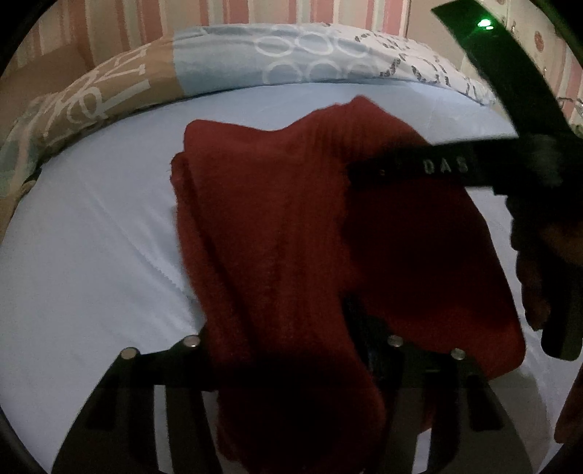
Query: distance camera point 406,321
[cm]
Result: 11.3
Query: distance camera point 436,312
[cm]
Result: 10.8
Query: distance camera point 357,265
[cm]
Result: 13.1
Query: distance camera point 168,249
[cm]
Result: 17.3
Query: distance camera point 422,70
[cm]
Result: 43.7
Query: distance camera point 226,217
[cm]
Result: 11.7
